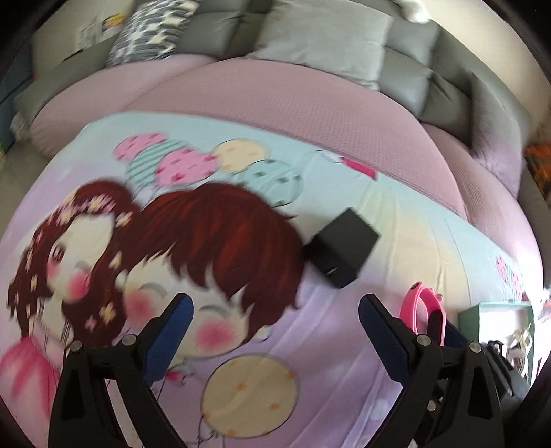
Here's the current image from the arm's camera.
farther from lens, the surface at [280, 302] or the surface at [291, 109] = surface at [291, 109]
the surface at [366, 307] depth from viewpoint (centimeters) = 10.2
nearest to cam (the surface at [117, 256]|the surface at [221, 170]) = surface at [117, 256]
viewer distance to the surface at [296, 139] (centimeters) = 26.3
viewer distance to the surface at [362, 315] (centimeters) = 10.6
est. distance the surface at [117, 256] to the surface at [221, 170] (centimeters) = 12.2
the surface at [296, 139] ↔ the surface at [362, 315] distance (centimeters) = 23.6
